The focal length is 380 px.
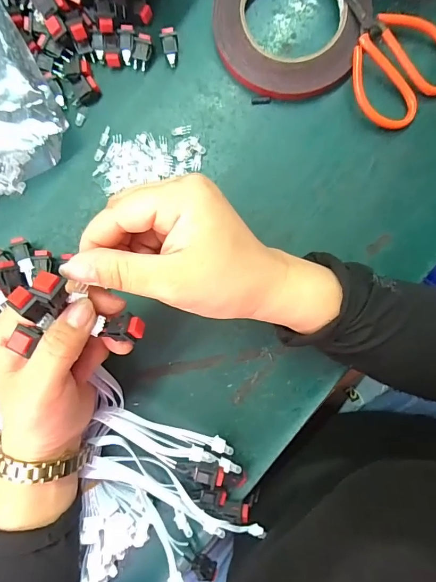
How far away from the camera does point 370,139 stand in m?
0.308

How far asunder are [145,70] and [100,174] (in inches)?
3.65

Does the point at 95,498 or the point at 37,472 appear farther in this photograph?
the point at 95,498

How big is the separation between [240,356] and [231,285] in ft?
0.393

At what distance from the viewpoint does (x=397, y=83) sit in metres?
0.304

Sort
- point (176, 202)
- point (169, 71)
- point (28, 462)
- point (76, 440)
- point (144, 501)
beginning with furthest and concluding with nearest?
point (169, 71), point (144, 501), point (76, 440), point (28, 462), point (176, 202)

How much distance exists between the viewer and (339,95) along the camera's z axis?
0.305 m

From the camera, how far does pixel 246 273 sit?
0.659 feet

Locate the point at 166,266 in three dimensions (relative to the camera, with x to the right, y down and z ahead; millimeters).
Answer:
(-26, -12, 191)

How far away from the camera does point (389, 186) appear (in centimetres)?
31.3

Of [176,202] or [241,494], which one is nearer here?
[176,202]

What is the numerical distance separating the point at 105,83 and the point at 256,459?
323 millimetres

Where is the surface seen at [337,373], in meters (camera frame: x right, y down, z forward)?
(0.094, 0.065, 0.303)

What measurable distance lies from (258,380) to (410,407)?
21.9cm

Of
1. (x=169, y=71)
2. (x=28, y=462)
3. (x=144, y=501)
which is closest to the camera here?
(x=28, y=462)

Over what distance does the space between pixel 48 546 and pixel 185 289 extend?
0.186m

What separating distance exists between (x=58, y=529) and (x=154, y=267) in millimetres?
181

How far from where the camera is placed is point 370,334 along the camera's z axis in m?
0.238

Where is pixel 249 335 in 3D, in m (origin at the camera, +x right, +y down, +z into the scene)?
(0.025, 0.035, 0.305)

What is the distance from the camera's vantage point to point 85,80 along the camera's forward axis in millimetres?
296

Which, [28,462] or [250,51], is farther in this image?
[250,51]

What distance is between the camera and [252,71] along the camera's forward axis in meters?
0.300

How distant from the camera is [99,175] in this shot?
0.994 feet
